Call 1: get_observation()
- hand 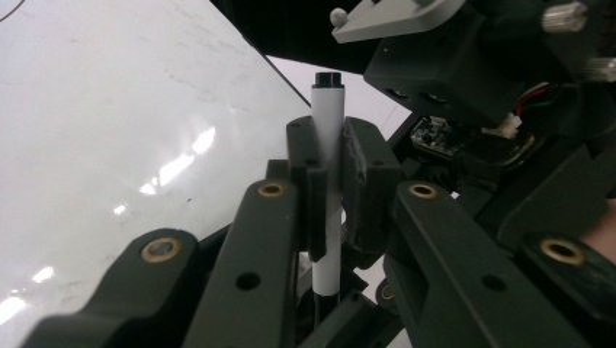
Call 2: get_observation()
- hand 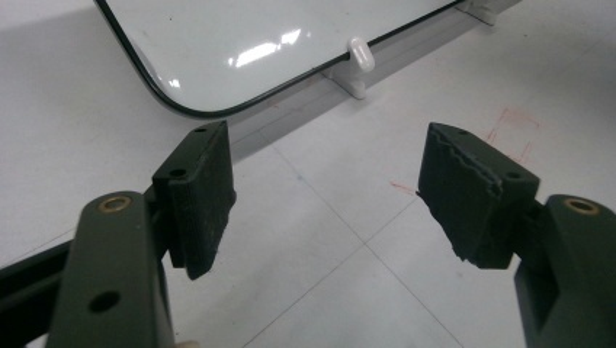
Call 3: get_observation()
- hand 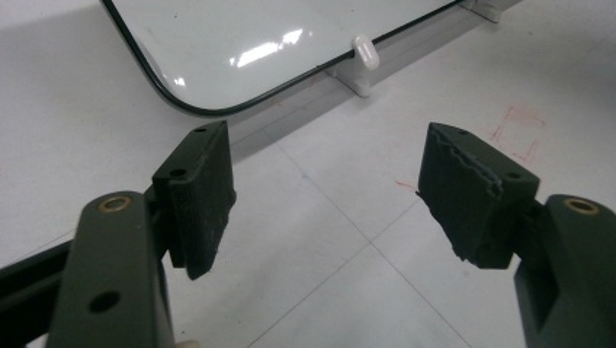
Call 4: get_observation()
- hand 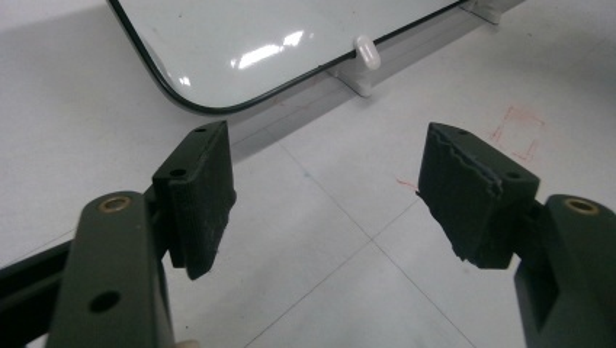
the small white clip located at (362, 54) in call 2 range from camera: 191 mm.
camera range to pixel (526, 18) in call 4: 299 mm.
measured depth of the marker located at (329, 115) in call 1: 103 mm.
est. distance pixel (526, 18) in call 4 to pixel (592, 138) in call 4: 152 mm.
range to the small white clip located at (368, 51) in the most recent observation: 192 mm.
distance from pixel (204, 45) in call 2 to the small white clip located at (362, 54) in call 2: 93 mm.
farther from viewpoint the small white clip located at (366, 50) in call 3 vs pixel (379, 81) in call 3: Pixel (379, 81) in call 3.
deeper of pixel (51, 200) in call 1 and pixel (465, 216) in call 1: Pixel (51, 200) in call 1.
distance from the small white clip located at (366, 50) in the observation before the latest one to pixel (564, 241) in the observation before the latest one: 156 mm.
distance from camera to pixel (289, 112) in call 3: 203 mm.
